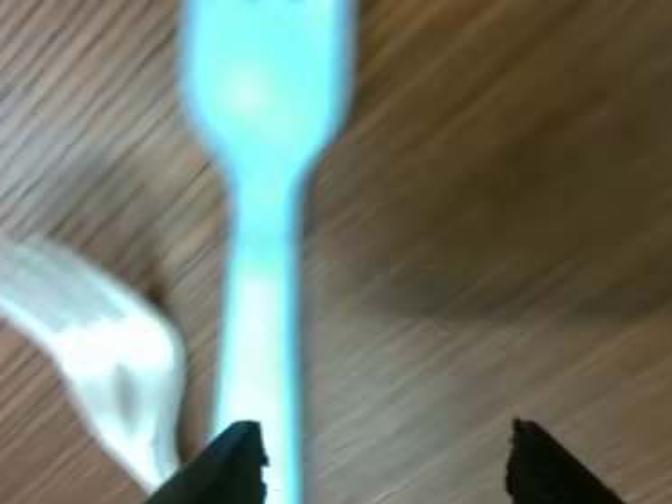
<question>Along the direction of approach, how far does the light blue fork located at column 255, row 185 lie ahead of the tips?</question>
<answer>Approx. 3.2 centimeters.</answer>
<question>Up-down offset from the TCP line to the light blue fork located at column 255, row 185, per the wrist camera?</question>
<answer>Up 3.3 centimeters.</answer>
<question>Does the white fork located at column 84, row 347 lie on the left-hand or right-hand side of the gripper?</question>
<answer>Left.</answer>
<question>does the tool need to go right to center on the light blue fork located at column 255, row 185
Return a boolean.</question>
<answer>False</answer>
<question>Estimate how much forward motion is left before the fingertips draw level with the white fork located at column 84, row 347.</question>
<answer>Approx. 3.2 centimeters.</answer>
